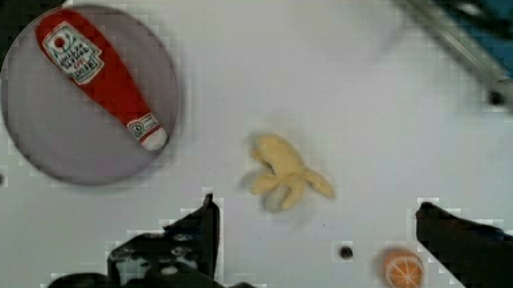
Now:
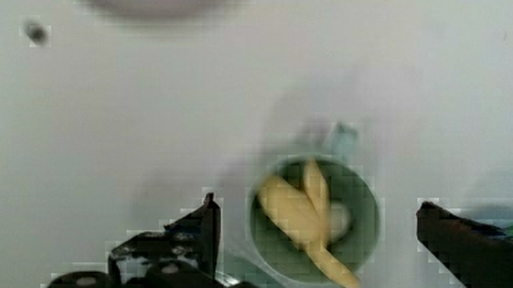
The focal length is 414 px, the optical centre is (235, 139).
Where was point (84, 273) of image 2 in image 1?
on the gripper
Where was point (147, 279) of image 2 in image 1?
on the gripper
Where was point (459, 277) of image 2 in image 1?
on the gripper
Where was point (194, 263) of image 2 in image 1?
on the gripper
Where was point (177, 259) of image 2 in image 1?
on the gripper
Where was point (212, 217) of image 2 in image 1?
on the gripper
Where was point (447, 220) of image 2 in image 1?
on the gripper
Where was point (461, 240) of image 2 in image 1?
on the gripper
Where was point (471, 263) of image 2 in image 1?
on the gripper
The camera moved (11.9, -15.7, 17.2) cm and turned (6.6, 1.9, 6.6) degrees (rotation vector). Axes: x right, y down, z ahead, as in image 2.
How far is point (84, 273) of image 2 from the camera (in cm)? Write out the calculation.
Same point in image 1: it moves with the camera, so can't triangulate
Depth ≈ 9.8 cm
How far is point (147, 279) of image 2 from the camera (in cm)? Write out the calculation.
Same point in image 1: it moves with the camera, so can't triangulate
Depth ≈ 10.2 cm
